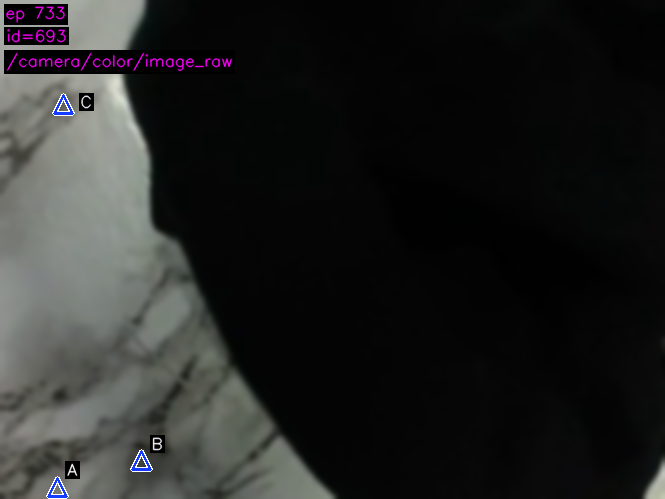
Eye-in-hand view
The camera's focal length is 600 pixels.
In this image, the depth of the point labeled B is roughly 15 cm.
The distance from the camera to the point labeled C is 15 cm.
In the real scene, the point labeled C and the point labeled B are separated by 9 cm, point to point.
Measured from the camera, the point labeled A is 14 cm away.
